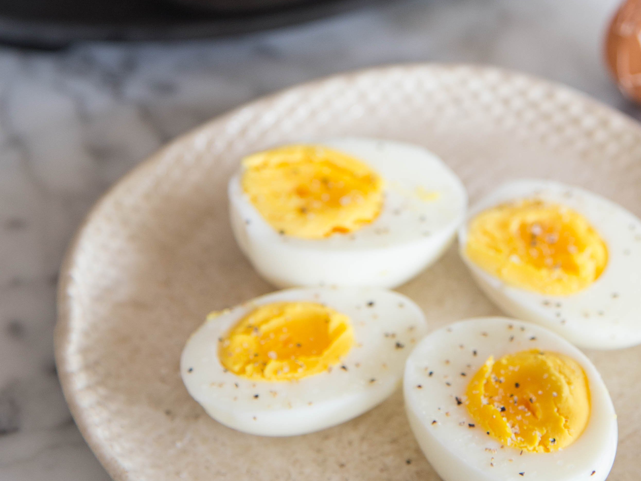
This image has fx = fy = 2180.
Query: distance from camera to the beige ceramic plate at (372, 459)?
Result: In camera coordinates, the beige ceramic plate at (372, 459) has a depth of 501 mm.
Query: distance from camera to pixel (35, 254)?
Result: In camera coordinates, pixel (35, 254) has a depth of 557 mm.
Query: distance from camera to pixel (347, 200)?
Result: In camera coordinates, pixel (347, 200) has a depth of 532 mm.
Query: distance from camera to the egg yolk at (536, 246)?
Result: In camera coordinates, the egg yolk at (536, 246) has a depth of 530 mm.
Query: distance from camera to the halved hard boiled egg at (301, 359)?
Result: In camera coordinates, the halved hard boiled egg at (301, 359) has a depth of 503 mm.
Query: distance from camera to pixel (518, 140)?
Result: In camera coordinates, pixel (518, 140) has a depth of 584 mm.
